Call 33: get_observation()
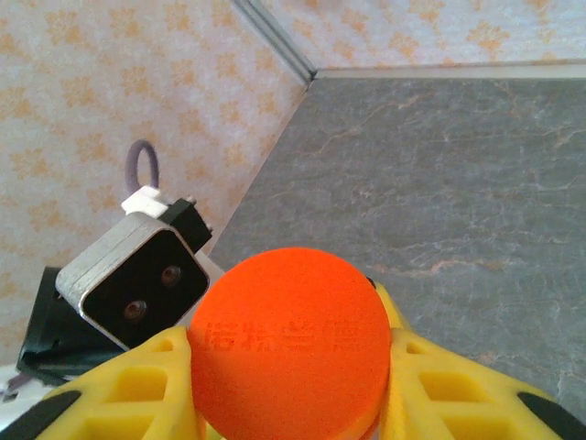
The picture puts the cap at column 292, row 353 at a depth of 78 mm.
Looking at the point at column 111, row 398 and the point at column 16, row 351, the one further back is the point at column 16, row 351.
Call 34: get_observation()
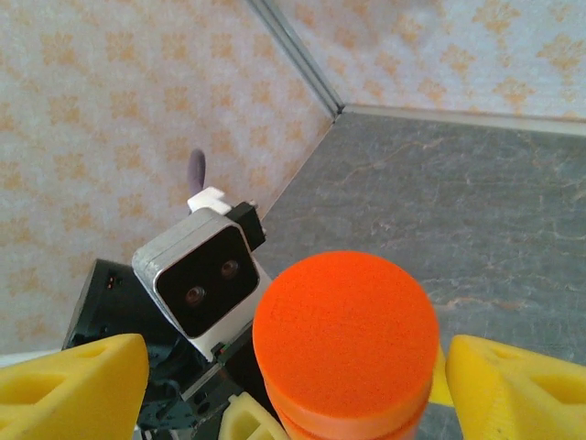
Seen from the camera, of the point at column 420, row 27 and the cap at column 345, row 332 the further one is the point at column 420, row 27.
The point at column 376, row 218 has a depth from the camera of 600 mm.
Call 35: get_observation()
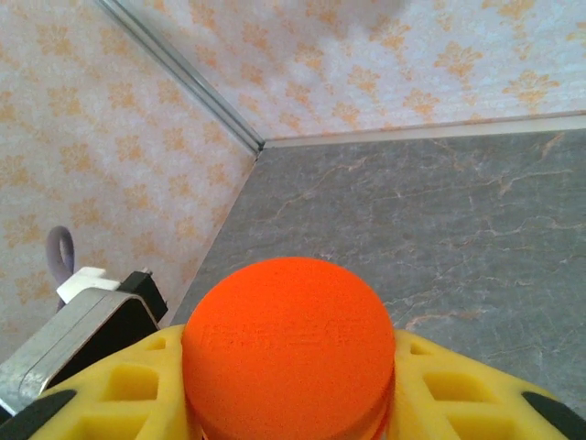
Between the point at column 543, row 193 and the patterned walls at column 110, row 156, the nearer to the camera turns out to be the point at column 543, row 193.
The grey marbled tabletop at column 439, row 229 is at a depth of 457 mm.
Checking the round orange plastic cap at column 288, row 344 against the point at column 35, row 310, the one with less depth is the round orange plastic cap at column 288, row 344.
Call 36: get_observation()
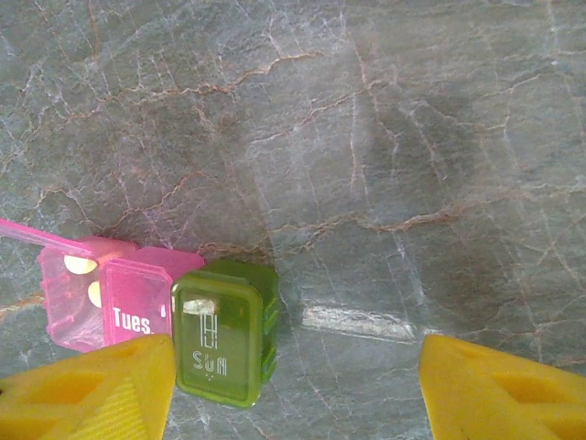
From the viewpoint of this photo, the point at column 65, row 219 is 147 mm away.
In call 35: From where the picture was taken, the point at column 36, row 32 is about 557 mm away.
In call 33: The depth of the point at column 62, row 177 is 619 mm.
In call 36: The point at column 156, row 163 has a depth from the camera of 128 mm.
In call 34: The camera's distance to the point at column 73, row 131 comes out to 607 mm.
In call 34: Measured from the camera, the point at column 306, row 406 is 79 mm away.
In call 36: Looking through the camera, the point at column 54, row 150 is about 141 mm away.
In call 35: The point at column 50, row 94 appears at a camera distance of 577 mm.
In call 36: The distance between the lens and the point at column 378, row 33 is 98 mm.
